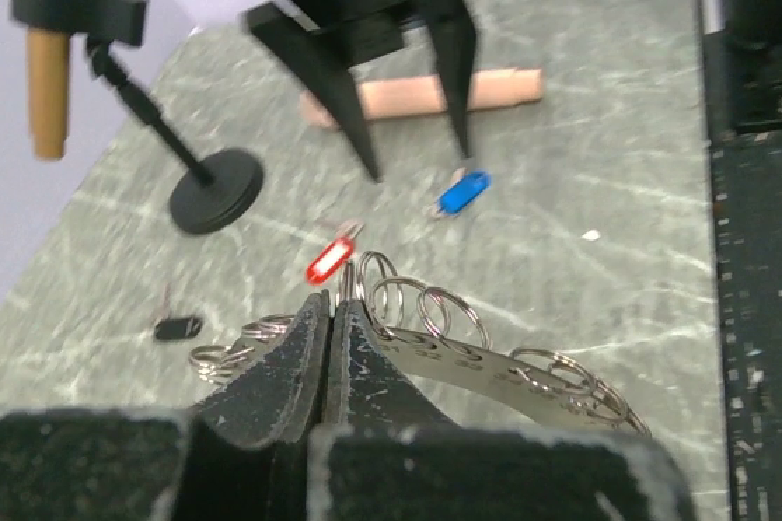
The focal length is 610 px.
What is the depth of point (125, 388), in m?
0.516
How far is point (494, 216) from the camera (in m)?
0.465
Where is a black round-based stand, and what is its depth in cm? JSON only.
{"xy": [209, 203], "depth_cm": 60.9}
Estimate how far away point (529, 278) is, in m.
0.417
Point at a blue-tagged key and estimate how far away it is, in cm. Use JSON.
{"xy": [470, 186], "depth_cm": 48.9}
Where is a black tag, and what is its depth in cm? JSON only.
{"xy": [180, 327], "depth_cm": 53.1}
